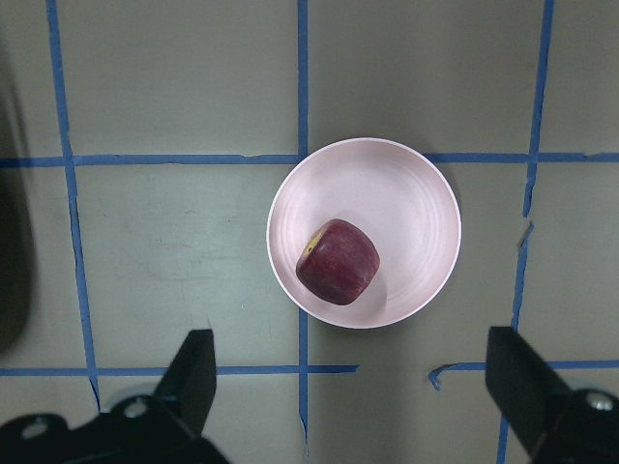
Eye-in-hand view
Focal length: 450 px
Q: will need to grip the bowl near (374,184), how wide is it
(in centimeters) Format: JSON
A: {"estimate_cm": 19.5}
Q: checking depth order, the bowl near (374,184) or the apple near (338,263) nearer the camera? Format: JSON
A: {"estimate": "apple"}
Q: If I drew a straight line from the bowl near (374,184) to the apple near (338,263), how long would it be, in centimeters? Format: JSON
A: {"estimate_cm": 10.7}
